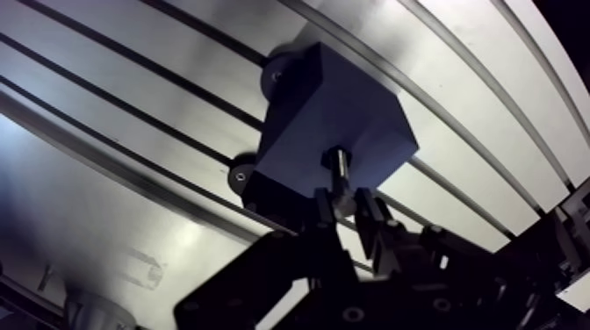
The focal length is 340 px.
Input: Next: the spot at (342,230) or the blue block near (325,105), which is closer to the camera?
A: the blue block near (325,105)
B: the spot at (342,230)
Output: A
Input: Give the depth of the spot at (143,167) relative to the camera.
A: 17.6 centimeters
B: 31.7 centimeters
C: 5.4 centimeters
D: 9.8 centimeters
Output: B
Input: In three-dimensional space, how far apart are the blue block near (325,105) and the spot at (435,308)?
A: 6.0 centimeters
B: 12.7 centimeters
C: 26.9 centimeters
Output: B
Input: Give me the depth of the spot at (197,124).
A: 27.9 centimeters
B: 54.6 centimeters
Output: A
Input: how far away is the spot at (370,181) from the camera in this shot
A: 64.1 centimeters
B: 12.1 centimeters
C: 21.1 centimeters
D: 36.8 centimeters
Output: C
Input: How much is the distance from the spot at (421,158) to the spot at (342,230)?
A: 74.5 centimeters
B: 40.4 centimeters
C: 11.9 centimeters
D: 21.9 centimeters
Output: C
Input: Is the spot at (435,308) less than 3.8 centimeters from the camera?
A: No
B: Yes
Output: A
